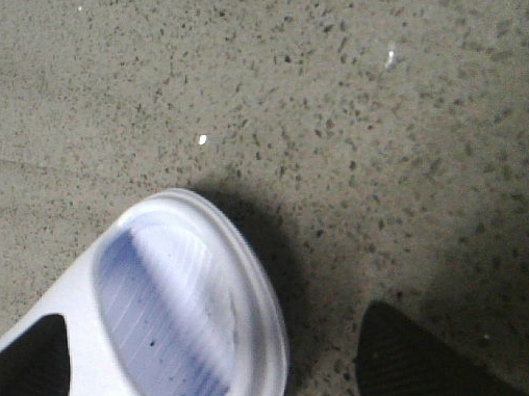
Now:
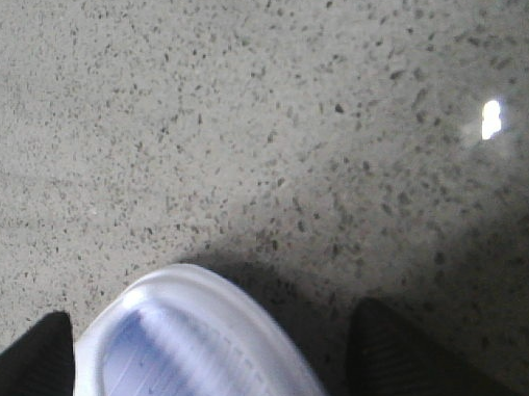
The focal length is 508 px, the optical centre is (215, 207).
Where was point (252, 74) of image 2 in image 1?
[225, 38]
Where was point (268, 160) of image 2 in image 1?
[235, 106]
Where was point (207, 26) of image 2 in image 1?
[193, 3]
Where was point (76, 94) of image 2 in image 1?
[90, 70]
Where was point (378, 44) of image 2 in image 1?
[316, 5]
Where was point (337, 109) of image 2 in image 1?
[286, 60]
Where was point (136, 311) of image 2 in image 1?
[128, 230]
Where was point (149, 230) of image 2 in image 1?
[144, 176]
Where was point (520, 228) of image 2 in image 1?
[410, 134]
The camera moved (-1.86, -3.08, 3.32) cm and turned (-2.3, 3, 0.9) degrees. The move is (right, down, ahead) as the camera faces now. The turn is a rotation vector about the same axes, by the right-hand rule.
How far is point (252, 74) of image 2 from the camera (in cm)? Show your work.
Same point in image 1: (225, 38)
Lens distortion: small
Without the rotation = (225, 38) rotated by (2.3, -3, -0.9) degrees = (195, 15)
Disparity in y = 15 - 74 = -59 px
Pixels from centre = 15 - 207 = -192 px
Depth = (focal length * move down - pixels from centre * move ahead) / disparity = (508 * (-3.08) - (-192) * 3.32) / (-59) = (-1564.64 - (-637.44)) / (-59) = -927.2 / (-59) = 15.7 cm
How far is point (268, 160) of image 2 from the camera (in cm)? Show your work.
Same point in image 1: (235, 106)
Lens distortion: small
Without the rotation = (235, 106) rotated by (2.3, -3, -0.9) degrees = (207, 85)
Disparity in y = 85 - 160 = -75 px
Pixels from centre = 85 - 207 = -122 px
Depth = (focal length * move down - pixels from centre * move ahead) / disparity = (508 * (-3.08) - (-122) * 3.32) / (-75) = (-1564.64 - (-405.04)) / (-75) = -1159.6 / (-75) = 15.5 cm
